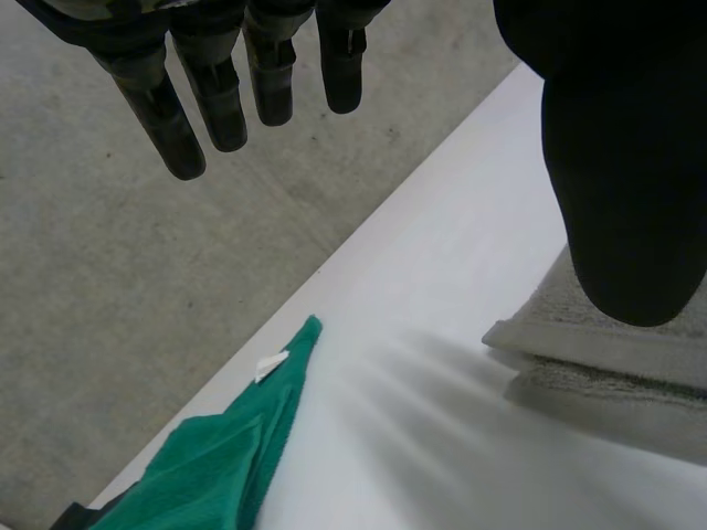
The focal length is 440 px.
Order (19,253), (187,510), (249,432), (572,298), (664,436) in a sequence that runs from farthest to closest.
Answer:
(19,253)
(249,432)
(187,510)
(572,298)
(664,436)

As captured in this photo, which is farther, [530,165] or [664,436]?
[530,165]

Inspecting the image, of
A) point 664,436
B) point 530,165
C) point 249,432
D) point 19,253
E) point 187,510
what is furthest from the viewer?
point 19,253

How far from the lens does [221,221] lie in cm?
63.6

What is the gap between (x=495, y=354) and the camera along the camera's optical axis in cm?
26.3

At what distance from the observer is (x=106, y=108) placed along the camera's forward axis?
569mm

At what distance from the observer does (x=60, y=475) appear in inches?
23.03

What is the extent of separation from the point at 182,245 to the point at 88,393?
23.8 cm

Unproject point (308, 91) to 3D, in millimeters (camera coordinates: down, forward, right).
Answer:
(-274, 667, -71)

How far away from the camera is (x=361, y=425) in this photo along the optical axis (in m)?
0.30

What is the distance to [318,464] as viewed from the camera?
0.30 meters

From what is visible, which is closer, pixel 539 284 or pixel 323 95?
pixel 539 284

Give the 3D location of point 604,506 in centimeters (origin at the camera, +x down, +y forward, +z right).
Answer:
(9.1, 16.4, 9.5)

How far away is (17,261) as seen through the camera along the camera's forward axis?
1.795 ft

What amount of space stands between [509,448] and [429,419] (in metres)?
0.06

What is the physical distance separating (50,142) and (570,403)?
2.104ft

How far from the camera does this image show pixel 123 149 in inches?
22.86

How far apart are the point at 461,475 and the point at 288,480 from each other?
144 millimetres

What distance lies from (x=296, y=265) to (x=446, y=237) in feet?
1.02

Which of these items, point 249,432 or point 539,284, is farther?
point 249,432

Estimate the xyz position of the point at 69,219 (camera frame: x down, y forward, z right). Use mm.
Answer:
(-65, 564, -374)

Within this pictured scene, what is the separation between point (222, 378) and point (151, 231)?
22.8 centimetres

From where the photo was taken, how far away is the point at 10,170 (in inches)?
21.11
